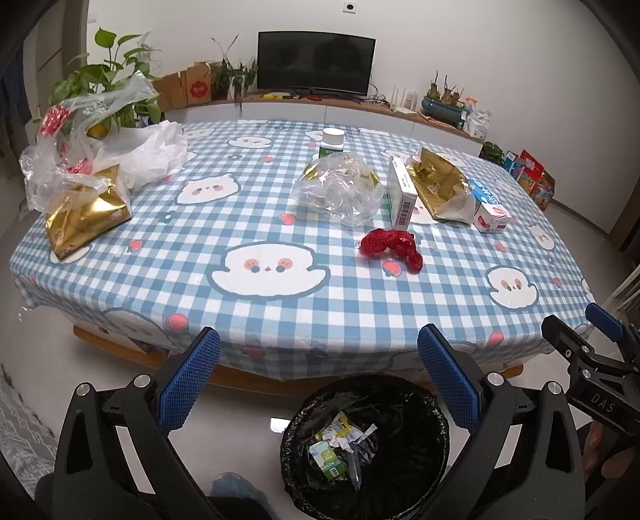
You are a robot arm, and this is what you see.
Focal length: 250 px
Operator: I wonder if the table at (280, 320) is further away from the camera than pixel (372, 197).
Robot: No.
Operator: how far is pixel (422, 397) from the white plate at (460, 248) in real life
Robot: I can't spot any white plate.
Operator: Quick one: depth of pixel (393, 258)?
Robot: 286 mm.
Operator: is pixel (366, 392) further away than 900 mm from cam
Robot: No.
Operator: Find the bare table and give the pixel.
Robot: I don't see the bare table anywhere in the frame.
